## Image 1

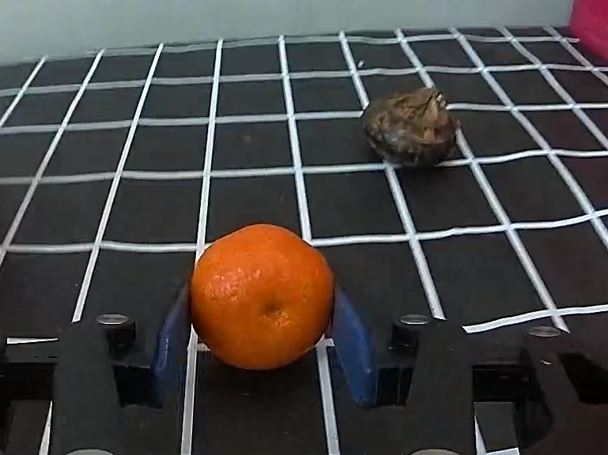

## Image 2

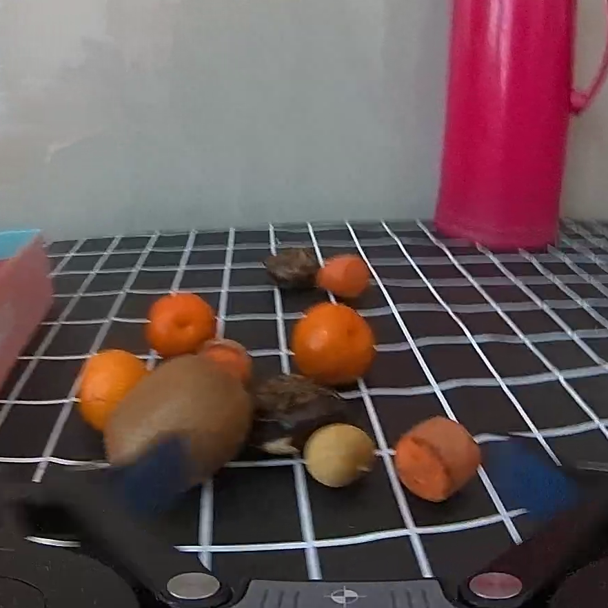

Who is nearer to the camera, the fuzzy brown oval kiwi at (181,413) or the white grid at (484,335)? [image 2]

the fuzzy brown oval kiwi

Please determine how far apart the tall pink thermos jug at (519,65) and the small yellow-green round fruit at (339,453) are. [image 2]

40.1 cm

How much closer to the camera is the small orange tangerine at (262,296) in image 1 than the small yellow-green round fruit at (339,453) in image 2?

5.9 cm

